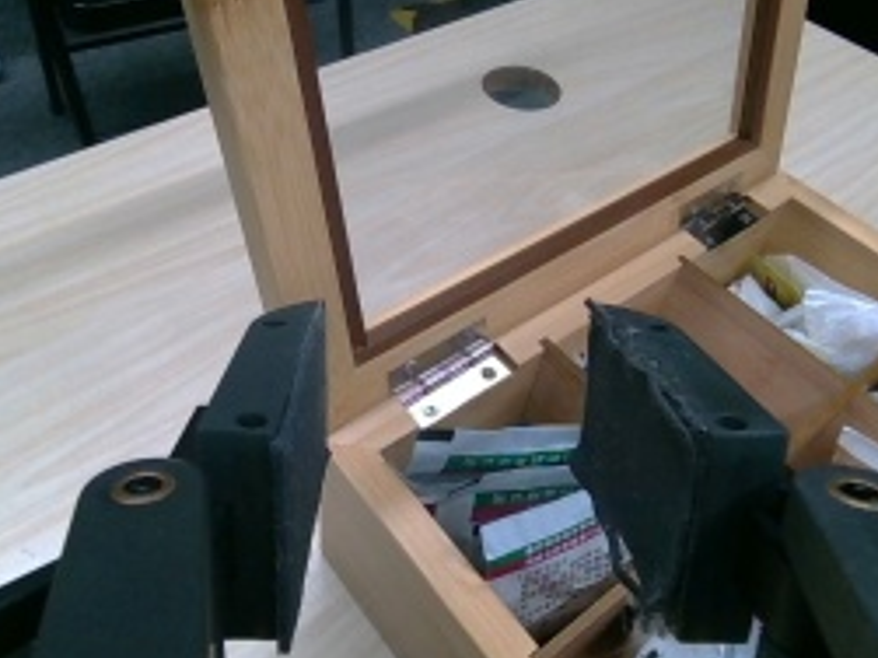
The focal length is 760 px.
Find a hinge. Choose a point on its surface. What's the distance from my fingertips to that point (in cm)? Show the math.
Where the fingertips would meet: at (460, 379), depth ≈ 11.4 cm
Hinge: at (449, 372), depth ≈ 23.3 cm
Forward = object depth - fingertip depth = 23.3 - 11.4 = 11.9 cm
Right of the fingertips ≈ 0.7 cm
Down from the fingertips ≈ 0.6 cm
Total distance = √(forward² + right² + down²) = √(11.9² + 0.7² + 0.6²) = 11.9 cm
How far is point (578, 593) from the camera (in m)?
0.212
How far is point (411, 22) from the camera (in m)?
0.194
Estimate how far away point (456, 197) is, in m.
0.225
